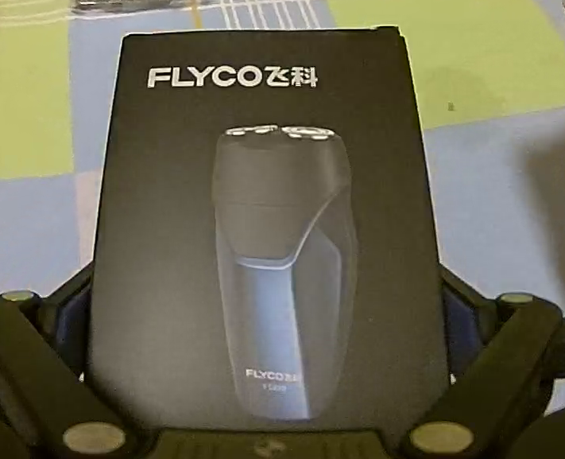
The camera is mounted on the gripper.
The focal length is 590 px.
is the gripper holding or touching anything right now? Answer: It looks like the black box is between the gripper's two fingers.
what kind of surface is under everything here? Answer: Patterned cloth with blue and green blocks
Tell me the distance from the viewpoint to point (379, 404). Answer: Point (379, 404) appears at a camera distance of 11 cm.
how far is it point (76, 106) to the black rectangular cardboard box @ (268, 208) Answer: Straight-line distance, point (76, 106) to the black rectangular cardboard box @ (268, 208): 18 cm.
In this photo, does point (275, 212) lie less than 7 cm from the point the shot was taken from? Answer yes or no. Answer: No.
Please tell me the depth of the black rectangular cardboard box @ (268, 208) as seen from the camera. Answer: The camera is separated from the black rectangular cardboard box @ (268, 208) by 13 cm.
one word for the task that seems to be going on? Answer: Grasping
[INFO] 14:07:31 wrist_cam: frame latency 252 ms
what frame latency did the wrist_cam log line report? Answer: The wrist_cam log line reported a frame latency of 252 ms.
